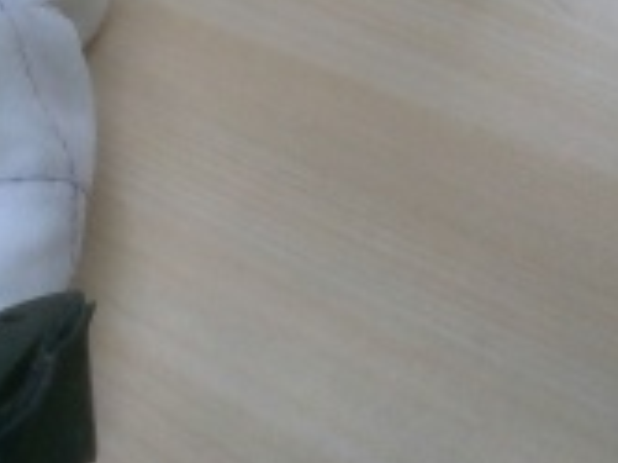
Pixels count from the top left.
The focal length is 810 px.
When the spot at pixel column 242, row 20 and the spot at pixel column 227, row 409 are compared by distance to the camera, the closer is the spot at pixel column 227, row 409.
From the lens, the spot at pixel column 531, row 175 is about 17.7 cm away.
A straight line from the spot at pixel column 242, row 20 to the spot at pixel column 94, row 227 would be 7.2 cm long.
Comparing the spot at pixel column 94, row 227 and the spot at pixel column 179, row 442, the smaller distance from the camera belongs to the spot at pixel column 179, row 442.
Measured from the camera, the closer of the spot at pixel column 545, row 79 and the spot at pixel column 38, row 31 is the spot at pixel column 38, row 31.
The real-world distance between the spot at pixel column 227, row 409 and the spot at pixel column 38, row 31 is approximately 8.2 cm.
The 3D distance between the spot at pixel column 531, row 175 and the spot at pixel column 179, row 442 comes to 9.4 cm.
